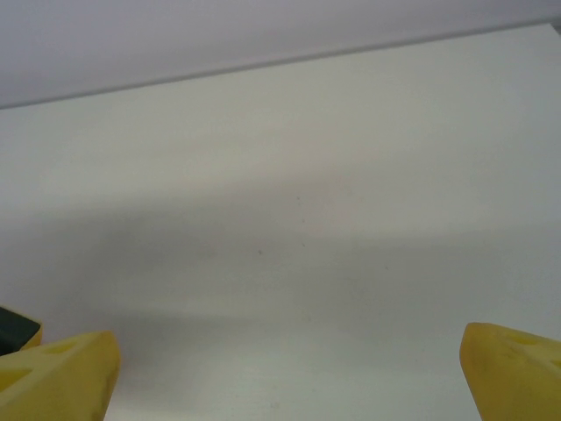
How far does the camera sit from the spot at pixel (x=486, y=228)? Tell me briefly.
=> The spot at pixel (x=486, y=228) appears at a camera distance of 30.6 centimeters.
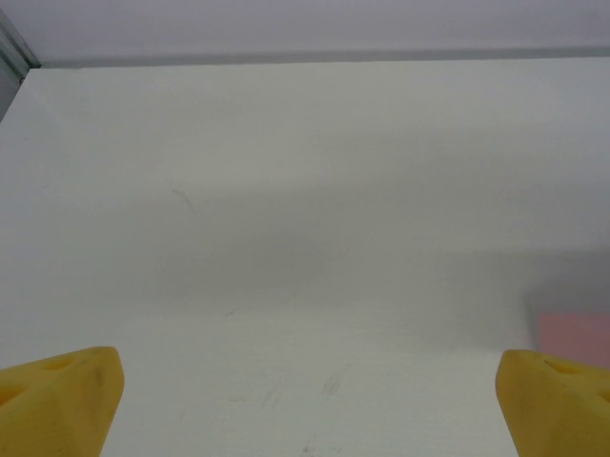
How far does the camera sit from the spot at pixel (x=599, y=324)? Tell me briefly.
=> The spot at pixel (x=599, y=324) appears at a camera distance of 30.2 centimeters.
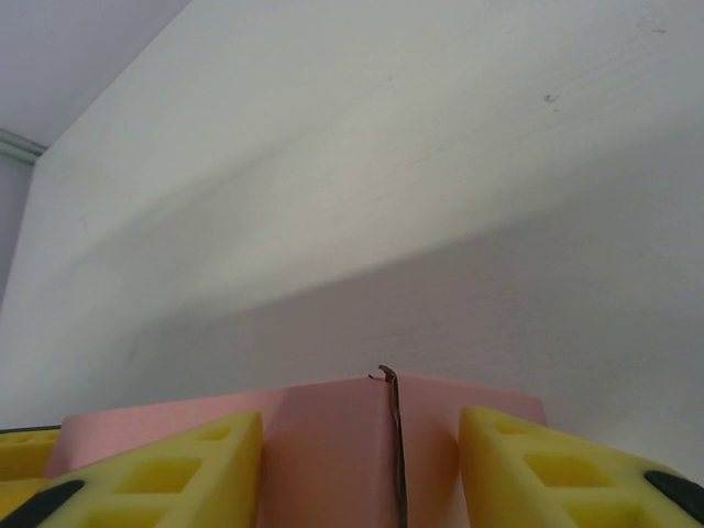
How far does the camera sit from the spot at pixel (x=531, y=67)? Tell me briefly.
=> The spot at pixel (x=531, y=67) appears at a camera distance of 19.1 centimeters.
